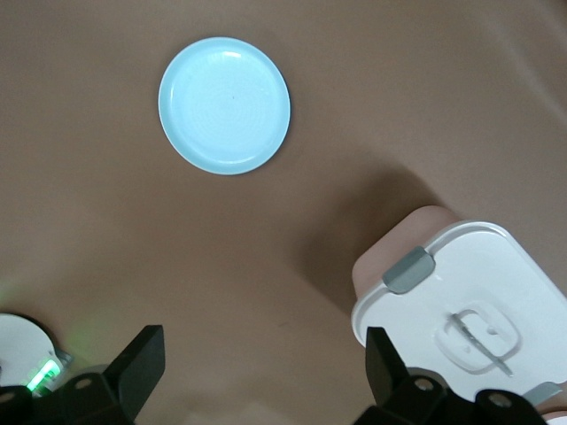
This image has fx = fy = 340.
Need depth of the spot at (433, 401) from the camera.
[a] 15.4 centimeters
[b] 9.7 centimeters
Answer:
b
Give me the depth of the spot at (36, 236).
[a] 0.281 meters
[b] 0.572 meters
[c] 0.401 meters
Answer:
b
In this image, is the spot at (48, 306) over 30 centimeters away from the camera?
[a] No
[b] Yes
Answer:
b
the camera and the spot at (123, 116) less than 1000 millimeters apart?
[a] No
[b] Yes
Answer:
b
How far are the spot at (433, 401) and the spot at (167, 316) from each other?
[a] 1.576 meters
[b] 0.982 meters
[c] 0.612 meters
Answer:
c
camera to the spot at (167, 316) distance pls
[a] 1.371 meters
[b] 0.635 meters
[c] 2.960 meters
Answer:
b
